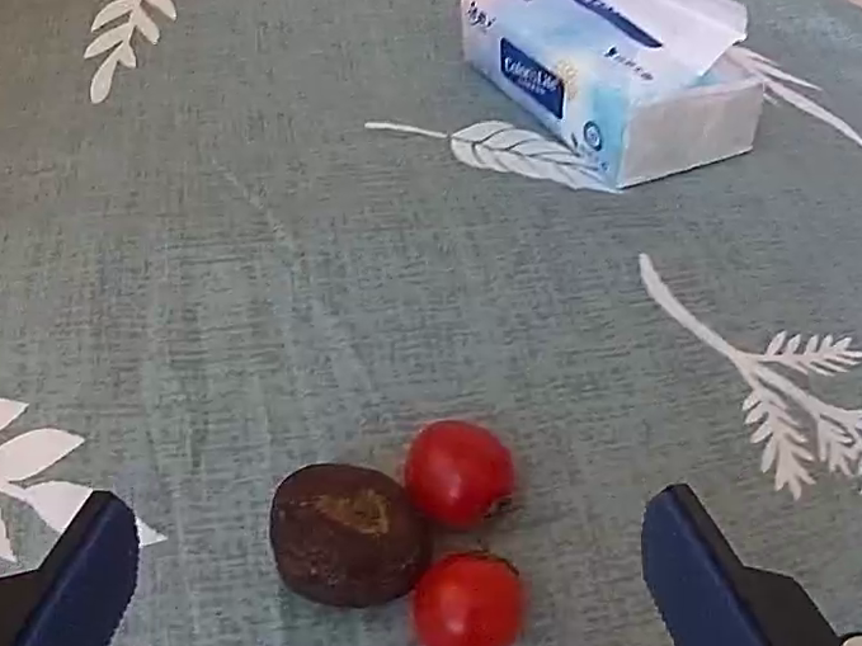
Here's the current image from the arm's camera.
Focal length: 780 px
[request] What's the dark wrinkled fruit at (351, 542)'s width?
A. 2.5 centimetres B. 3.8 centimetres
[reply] B
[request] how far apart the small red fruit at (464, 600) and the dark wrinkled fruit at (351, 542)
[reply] 3.0 centimetres
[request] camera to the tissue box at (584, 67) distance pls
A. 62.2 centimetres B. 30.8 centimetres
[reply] B
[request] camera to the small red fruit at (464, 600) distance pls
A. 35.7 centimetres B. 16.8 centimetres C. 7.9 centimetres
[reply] B
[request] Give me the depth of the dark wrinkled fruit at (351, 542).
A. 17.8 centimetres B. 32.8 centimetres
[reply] A
